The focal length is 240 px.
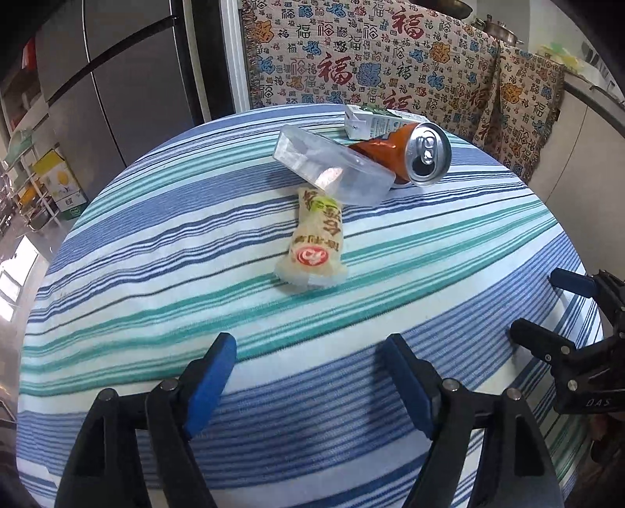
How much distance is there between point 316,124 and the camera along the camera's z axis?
299 mm

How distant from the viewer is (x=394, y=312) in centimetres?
13.4

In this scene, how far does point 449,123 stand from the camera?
72.8 cm

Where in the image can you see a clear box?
(332,168)

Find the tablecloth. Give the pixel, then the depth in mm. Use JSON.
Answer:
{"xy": [156, 242], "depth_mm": 169}

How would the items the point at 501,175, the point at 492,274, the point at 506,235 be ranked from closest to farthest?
the point at 492,274 < the point at 506,235 < the point at 501,175

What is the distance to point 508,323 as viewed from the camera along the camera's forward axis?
0.12m

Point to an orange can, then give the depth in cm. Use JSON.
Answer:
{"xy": [414, 154], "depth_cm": 15.6}

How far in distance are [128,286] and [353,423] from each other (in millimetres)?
178

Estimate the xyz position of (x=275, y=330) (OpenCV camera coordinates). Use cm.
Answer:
(-1.8, 3.4, 12.9)

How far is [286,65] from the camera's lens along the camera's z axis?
59.1 centimetres

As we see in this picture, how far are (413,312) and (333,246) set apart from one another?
2.49 inches

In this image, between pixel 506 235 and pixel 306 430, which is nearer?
pixel 306 430

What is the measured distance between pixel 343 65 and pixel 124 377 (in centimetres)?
92.7

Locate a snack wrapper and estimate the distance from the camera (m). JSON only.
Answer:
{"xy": [315, 242], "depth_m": 0.128}

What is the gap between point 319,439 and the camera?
9.5 centimetres

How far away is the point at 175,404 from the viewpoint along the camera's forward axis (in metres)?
0.07

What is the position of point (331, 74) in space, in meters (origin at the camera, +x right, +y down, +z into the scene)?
(0.081, -0.666, 0.621)

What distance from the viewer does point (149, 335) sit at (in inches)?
4.87

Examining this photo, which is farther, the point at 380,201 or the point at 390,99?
the point at 390,99

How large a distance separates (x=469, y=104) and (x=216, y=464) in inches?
46.43
